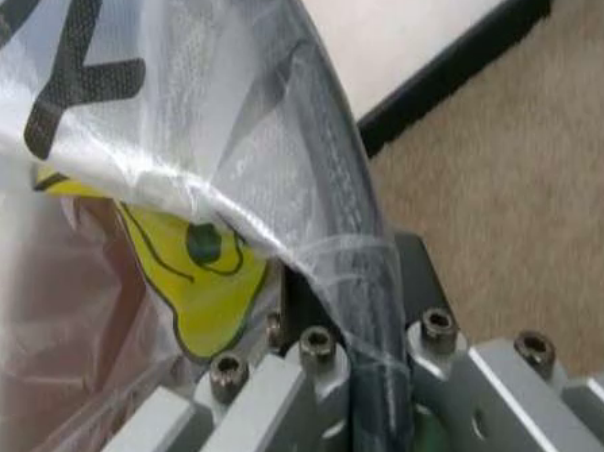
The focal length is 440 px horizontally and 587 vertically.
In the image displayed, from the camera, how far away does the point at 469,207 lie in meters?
0.48

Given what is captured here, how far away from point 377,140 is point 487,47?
15.8 cm

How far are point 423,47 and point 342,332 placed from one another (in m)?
0.48

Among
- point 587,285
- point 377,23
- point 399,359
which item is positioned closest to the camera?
point 399,359

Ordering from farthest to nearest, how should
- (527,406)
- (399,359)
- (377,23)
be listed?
(377,23), (399,359), (527,406)

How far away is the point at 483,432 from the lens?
0.08 meters

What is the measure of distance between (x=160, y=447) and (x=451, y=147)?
51.1 centimetres

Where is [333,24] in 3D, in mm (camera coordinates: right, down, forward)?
(33, -160, 465)

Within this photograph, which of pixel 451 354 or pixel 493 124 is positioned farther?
pixel 493 124

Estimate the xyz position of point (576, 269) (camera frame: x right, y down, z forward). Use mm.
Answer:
(253, 30, 406)

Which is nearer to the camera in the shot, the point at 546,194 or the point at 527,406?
the point at 527,406

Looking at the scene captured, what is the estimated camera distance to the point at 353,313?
8.6 centimetres

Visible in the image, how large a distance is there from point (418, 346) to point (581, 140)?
18.36 inches

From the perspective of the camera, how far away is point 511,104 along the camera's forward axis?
0.52 m

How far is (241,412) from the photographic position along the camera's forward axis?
0.234 feet

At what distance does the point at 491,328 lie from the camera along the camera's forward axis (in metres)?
0.42

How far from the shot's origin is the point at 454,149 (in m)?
0.52

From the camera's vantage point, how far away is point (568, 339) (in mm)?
384

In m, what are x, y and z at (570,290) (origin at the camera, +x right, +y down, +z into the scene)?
(0.245, 0.044, 0.400)

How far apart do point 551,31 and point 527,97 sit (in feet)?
0.28

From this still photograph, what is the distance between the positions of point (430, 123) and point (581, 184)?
178 mm

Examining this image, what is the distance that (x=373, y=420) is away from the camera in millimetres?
87
